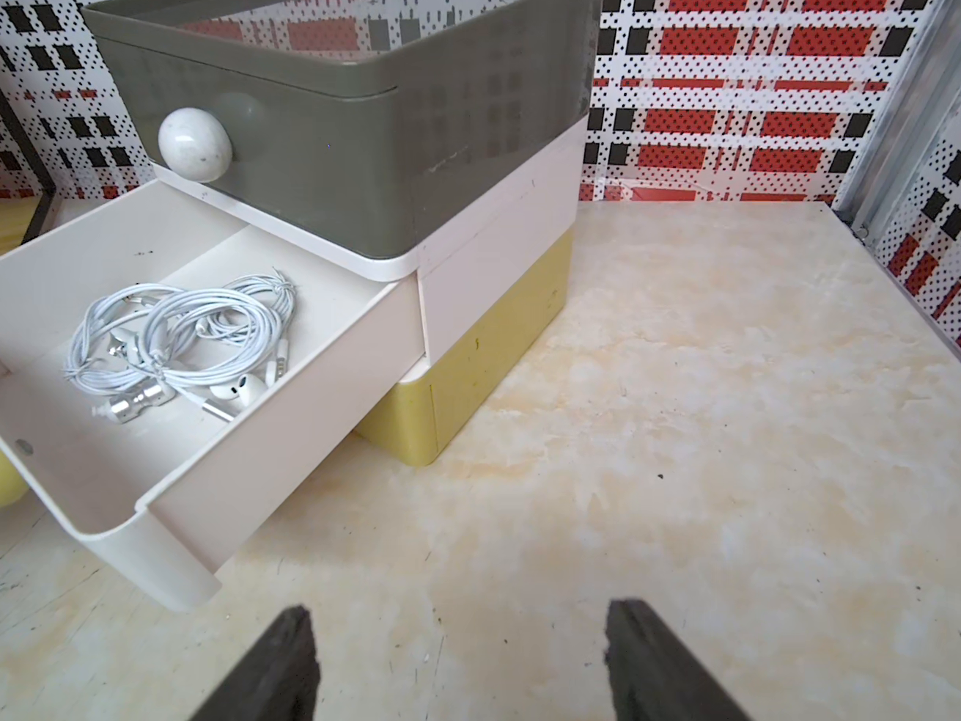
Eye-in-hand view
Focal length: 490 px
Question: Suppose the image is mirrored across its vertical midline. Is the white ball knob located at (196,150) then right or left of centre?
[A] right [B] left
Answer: A

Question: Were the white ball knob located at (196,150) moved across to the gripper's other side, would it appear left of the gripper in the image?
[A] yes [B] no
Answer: B

